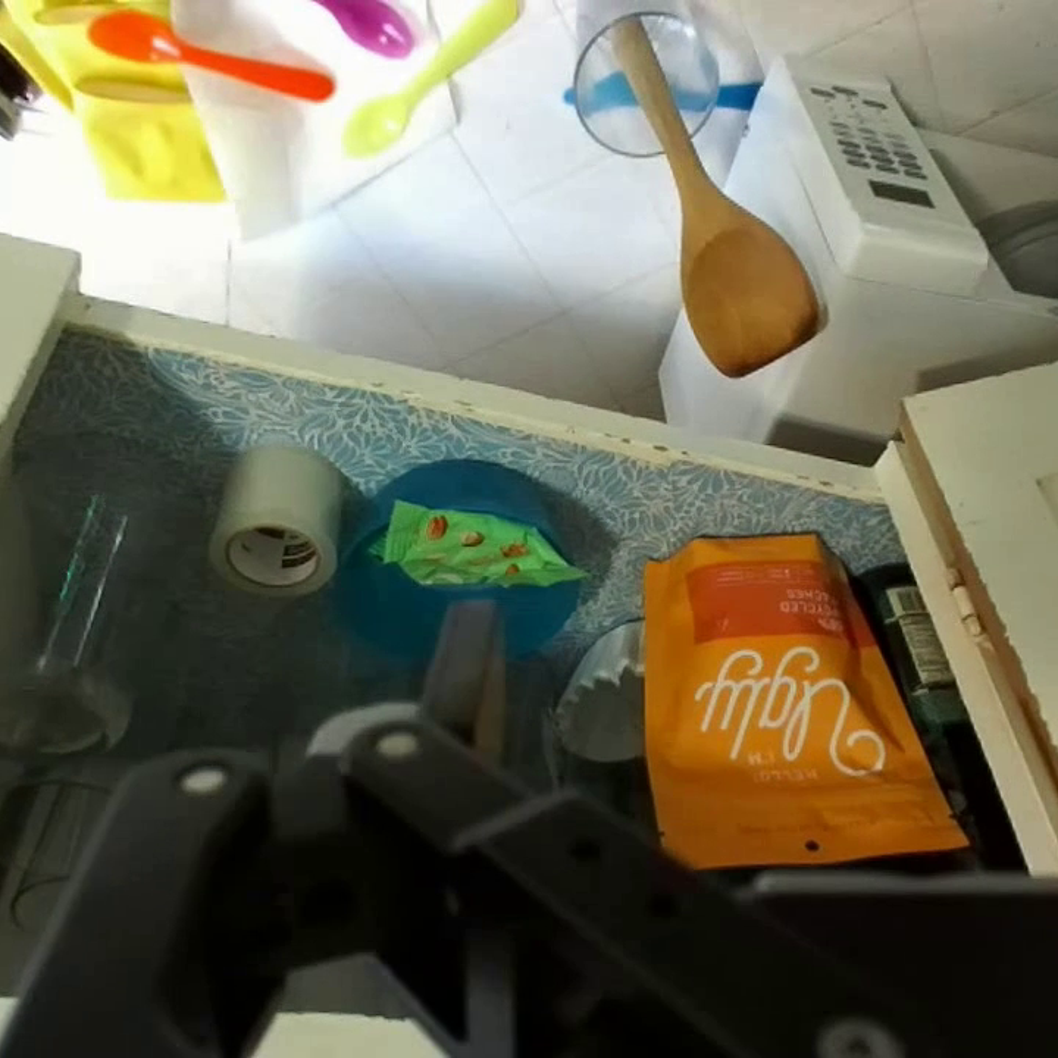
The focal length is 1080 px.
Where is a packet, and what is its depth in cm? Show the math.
Location: (788, 766)
Edge pixels: (645, 713), (893, 687)
Size in pixels = √((893 - 645)² + (713 - 687)²) = 249 px
Physical size ≈ 12.6 cm
Depth = focal length × physical size / size in pixels = 1080 × 12.6 / 249 = 54.7 cm
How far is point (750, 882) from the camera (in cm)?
47.3
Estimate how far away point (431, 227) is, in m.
0.837
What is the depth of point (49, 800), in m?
0.562
